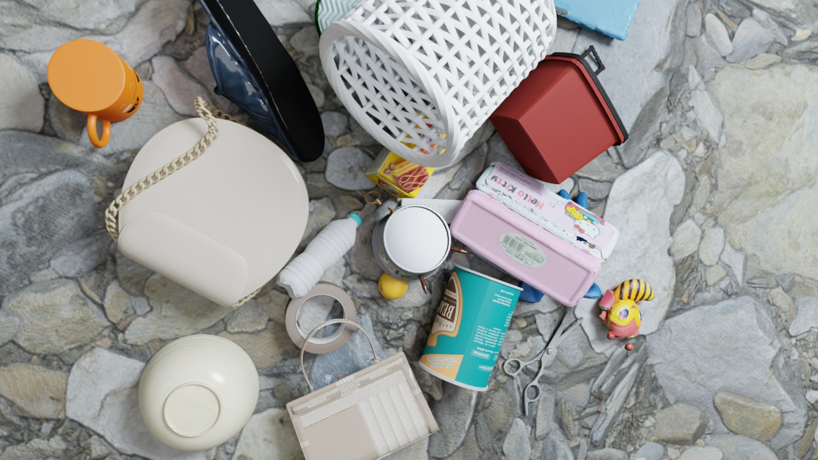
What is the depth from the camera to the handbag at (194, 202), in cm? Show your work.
Edge pixels: (134, 157), (294, 254)
Physical size parallel to the image plane ≈ 22.7 cm
Size in pixels = √((294 - 134)² + (254 - 157)²) = 187 px
Focal length ≈ 590 px
Distance from the camera = focal length · physical size / size in pixels = 590 · 22.7 / 187 = 71.6 cm
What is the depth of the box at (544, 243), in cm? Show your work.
Edge pixels: (464, 198), (599, 273)
Physical size parallel to the image plane ≈ 20.9 cm
Size in pixels = √((599 - 464)² + (273 - 198)²) = 154 px
Distance from the camera = focal length · physical size / size in pixels = 590 · 20.9 / 154 = 80.1 cm
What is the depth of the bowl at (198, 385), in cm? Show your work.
Edge pixels: (137, 392), (259, 392)
Physical size parallel to the image plane ≈ 15.2 cm
Size in pixels = 259 - 137 = 122 px
Distance from the camera = focal length · physical size / size in pixels = 590 · 15.2 / 122 = 73.5 cm
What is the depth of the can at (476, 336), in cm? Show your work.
Edge pixels: (487, 275), (450, 382)
Physical size parallel to the image plane ≈ 15.4 cm
Size in pixels = √((487 - 450)² + (382 - 275)²) = 113 px
Distance from the camera = focal length · physical size / size in pixels = 590 · 15.4 / 113 = 80.4 cm
